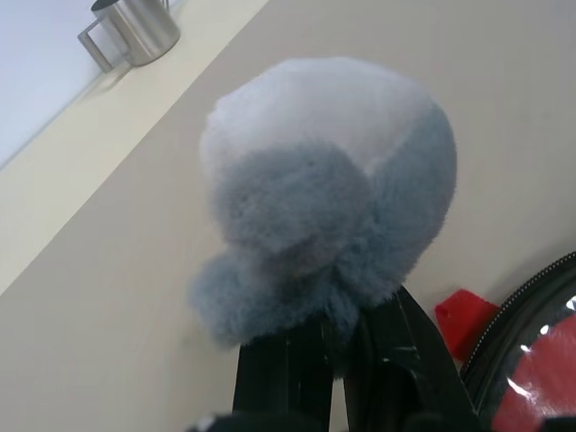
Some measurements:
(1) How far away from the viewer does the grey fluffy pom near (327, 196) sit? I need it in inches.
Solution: 2.4 in
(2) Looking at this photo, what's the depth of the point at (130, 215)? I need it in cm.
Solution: 31.7 cm
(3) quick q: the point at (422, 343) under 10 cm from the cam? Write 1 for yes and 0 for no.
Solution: 1
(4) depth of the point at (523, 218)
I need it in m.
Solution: 0.187 m
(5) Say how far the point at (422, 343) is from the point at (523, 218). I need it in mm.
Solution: 156 mm
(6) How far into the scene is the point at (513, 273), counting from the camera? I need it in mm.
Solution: 174 mm
